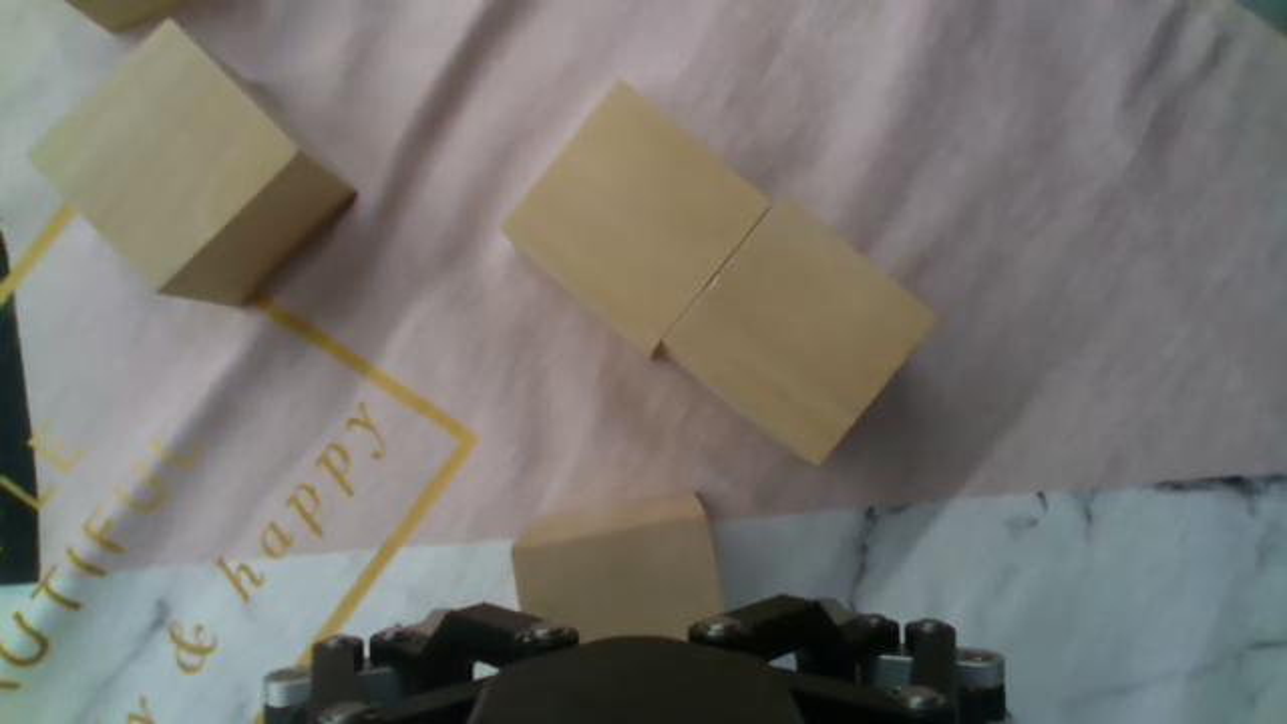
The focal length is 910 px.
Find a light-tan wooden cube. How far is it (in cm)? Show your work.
Location: (614, 564)
Edge pixels: (517, 591), (714, 561)
Apparent span = √((714 - 517)² + (591 - 561)²) = 199 px
True span ≈ 5.8 cm
Distance from the camera = focal length × true span / apparent span = 910 × 5.8 / 199 = 26.5 cm
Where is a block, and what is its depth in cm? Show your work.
Location: (167, 157)
Edge pixels: (115, 247), (259, 106)
Apparent span = √((259 - 115)² + (247 - 106)²) = 202 px
True span ≈ 5.9 cm
Distance from the camera = focal length × true span / apparent span = 910 × 5.9 / 202 = 26.6 cm
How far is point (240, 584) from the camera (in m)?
0.323
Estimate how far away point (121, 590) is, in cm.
32.1
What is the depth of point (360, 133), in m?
0.330
